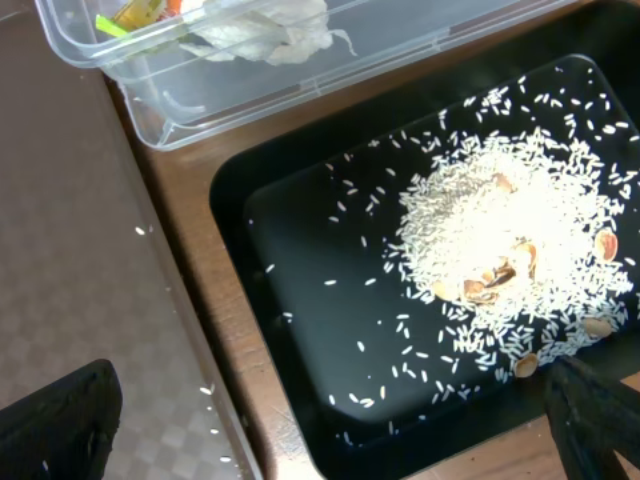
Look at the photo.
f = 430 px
### Q: fingertip offset to the black tray at (611,34) in gripper frame? [cm] Positive means right and up and forward.
(+17.1, +7.6, +21.5)

